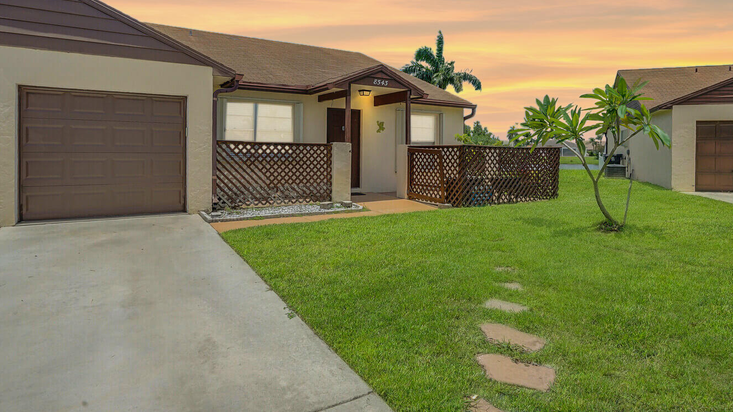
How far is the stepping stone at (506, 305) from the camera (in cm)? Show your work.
Edge pixels: (485, 302), (527, 309)
Physical size ≈ 40.4 cm
Apparent size = √((527 − 485)² + (309 − 302)²) = 43 px
Focal length ≈ 420 px
Distance = focal length × physical size / apparent size = 420 × 40.4 / 43 = 394.6 cm
